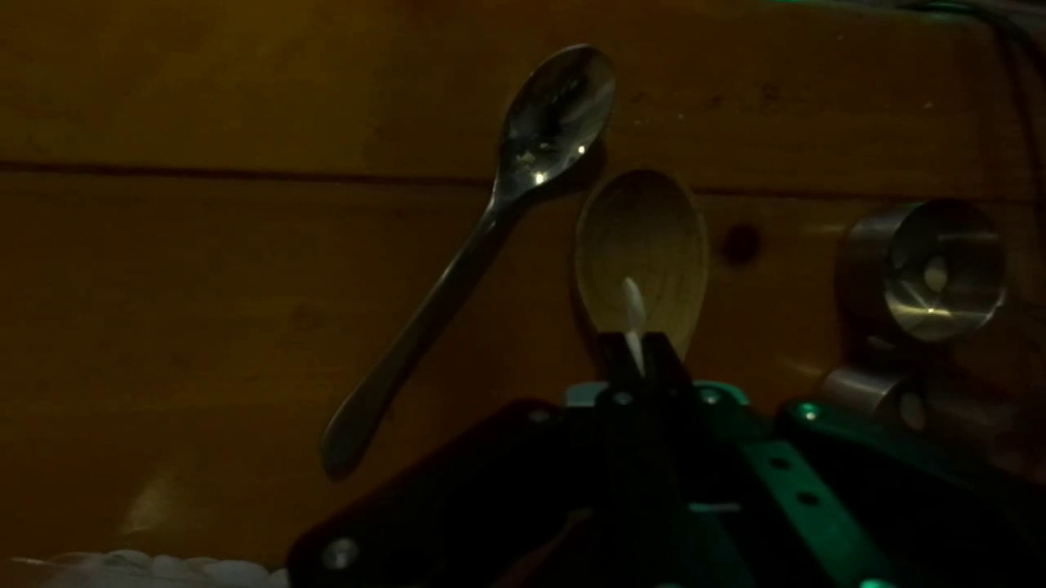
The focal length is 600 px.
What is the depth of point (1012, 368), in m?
0.29
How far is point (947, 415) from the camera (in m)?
0.26
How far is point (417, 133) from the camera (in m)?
0.21
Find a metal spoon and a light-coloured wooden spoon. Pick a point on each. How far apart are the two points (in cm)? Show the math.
Metal spoon: pixel (557, 117), depth ≈ 21.3 cm
Light-coloured wooden spoon: pixel (641, 243), depth ≈ 22.9 cm
Difference across the image ≈ 5.5 cm
Depth difference = 22.9 - 21.3 = 1.6 cm
Straight-line distance = sqrt(difference across the image^2 + depth difference^2) = sqrt(5.5^2 + 1.6^2) = 5.7 cm
